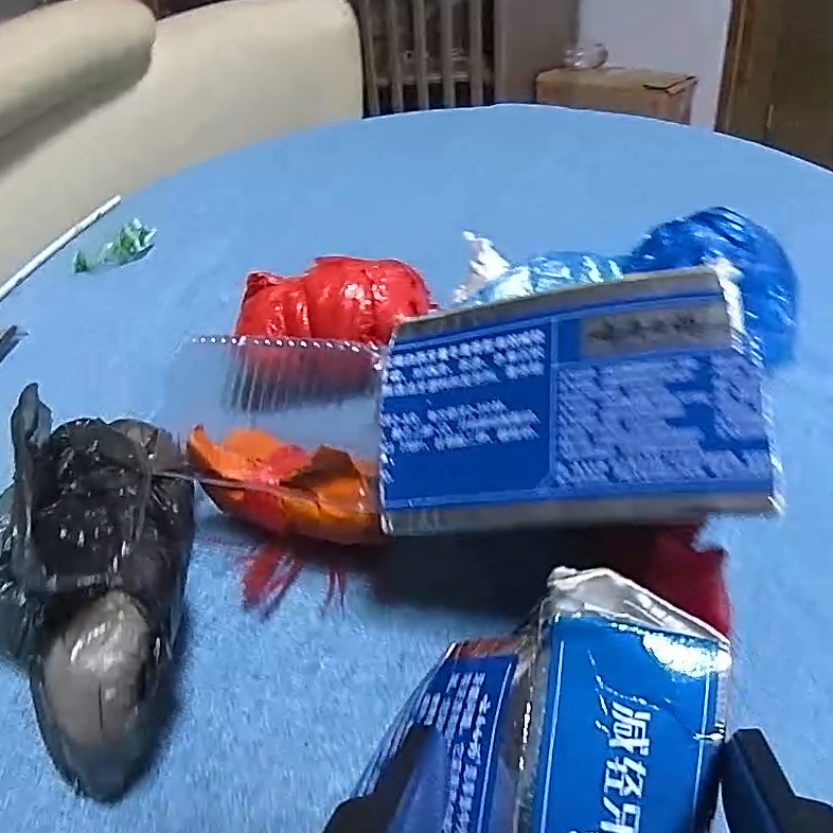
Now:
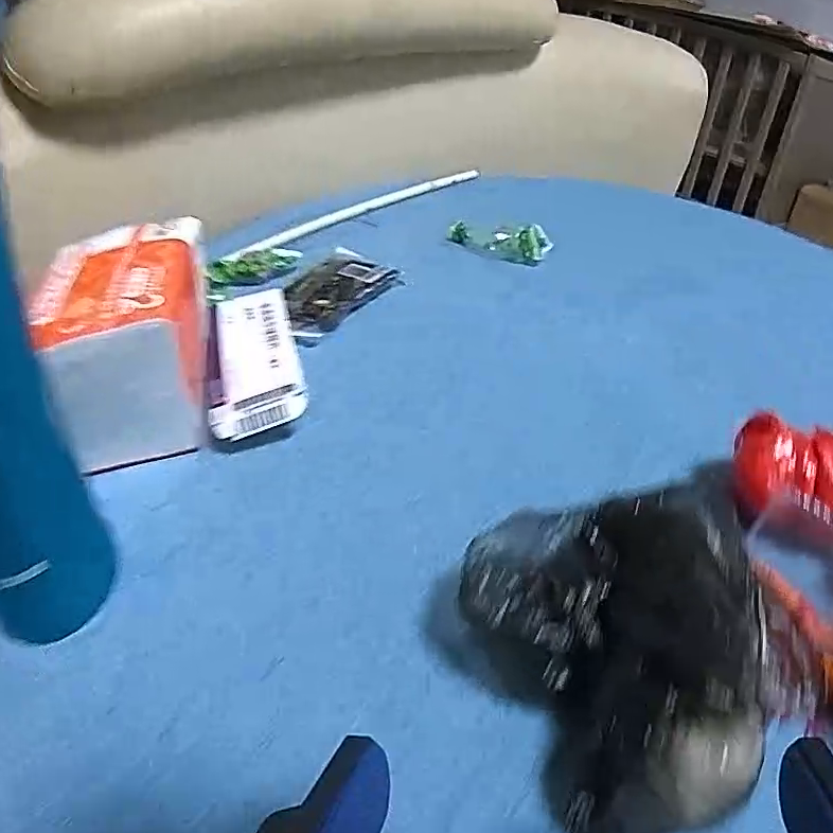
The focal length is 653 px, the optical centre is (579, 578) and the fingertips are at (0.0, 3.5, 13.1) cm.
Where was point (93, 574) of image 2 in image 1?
out of view
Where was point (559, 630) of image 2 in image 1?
[18, 587]
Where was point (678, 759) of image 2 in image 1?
[47, 668]
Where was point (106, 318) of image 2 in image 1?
out of view
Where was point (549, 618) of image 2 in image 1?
[12, 580]
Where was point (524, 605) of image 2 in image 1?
[0, 578]
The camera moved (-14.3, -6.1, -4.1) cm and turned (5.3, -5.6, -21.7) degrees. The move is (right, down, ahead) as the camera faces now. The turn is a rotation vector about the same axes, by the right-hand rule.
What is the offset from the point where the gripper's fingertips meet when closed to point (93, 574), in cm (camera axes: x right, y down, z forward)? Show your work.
Match in image 1: out of view, so can't triangulate
Depth ≈ 19.8 cm
Right of the camera ≈ -18.5 cm
Down from the camera ≈ -0.1 cm
From the fingertips = (right, down, depth) − fingertips = (-18.5, -0.1, 19.8) − (0.0, 3.5, 13.1) = (-18.5, -3.6, 6.7) cm
Between the fingers? no
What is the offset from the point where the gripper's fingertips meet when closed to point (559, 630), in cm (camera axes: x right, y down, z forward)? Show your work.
Match in image 1: (18, 587)
Lens distortion: too large to triangulate
Depth ≈ 20.0 cm
Right of the camera = (x − centre x) × depth ÷ focal length = (559 − 579) × 20.0 ÷ 653 = -0.6 cm
Down from the camera = (y − centre y) × depth ÷ focal length = (630 − 578) × 20.0 ÷ 653 = 1.6 cm
From the fingertips = (right, down, depth) − fingertips = (-0.6, 1.6, 20.0) − (0.0, 3.5, 13.1) = (-0.6, -1.9, 6.9) cm
Between the fingers? no
